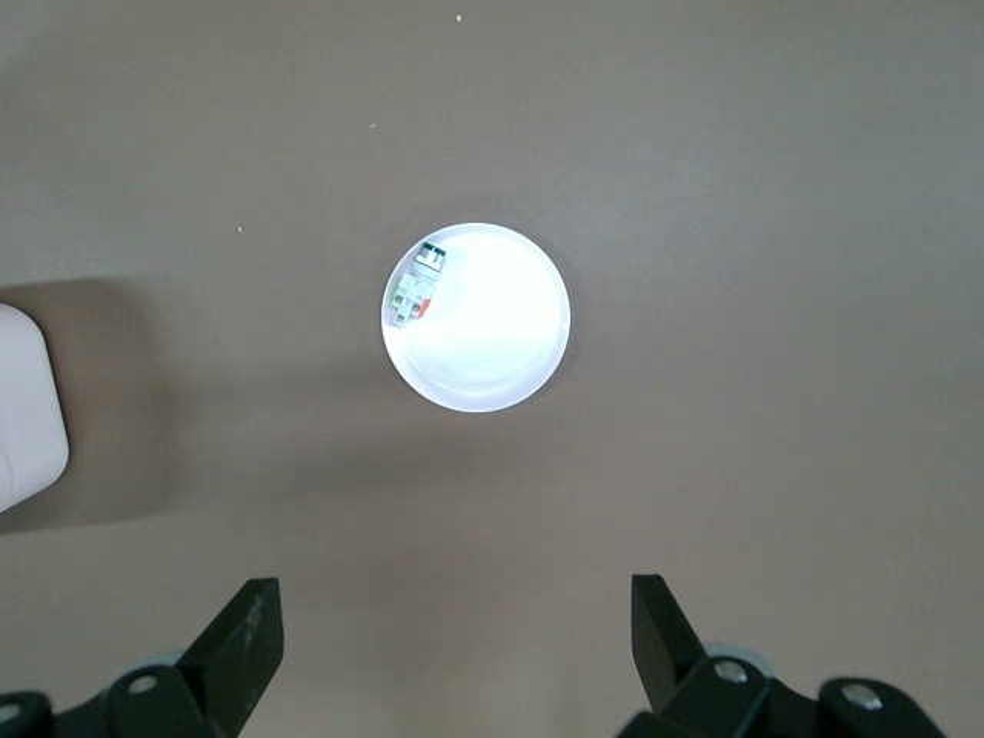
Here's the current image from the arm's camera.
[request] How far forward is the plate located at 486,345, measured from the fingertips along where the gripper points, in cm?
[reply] 44.1
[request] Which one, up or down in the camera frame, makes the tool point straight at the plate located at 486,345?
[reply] up
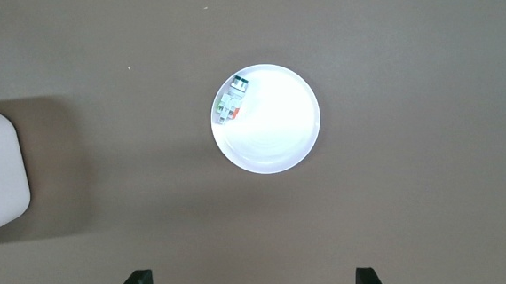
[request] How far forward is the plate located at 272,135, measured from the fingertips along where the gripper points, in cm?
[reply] 44.0
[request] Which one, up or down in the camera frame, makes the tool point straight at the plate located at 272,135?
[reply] up
